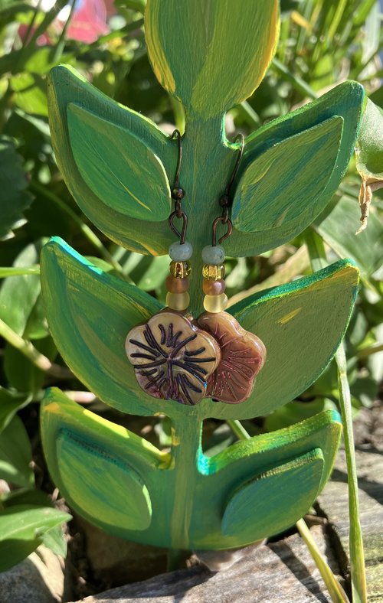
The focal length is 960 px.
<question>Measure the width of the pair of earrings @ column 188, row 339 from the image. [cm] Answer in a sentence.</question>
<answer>The pair of earrings @ column 188, row 339 has a width of 2.7 cm.</answer>
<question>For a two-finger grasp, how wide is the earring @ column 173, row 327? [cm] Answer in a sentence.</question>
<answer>The true width of the earring @ column 173, row 327 is 1.7 cm.</answer>
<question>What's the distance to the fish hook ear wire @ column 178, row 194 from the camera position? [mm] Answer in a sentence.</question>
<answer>Seen from the camera, the fish hook ear wire @ column 178, row 194 lies at a depth of 196 mm.</answer>
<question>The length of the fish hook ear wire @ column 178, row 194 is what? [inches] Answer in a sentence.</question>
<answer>End to end, the fish hook ear wire @ column 178, row 194 spans about 0.9 in.</answer>
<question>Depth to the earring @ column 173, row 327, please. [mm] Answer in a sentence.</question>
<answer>The earring @ column 173, row 327 sits 197 mm from the camera.</answer>
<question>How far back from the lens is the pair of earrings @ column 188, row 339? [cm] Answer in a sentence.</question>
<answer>In camera coordinates, the pair of earrings @ column 188, row 339 has a depth of 19.7 cm.</answer>
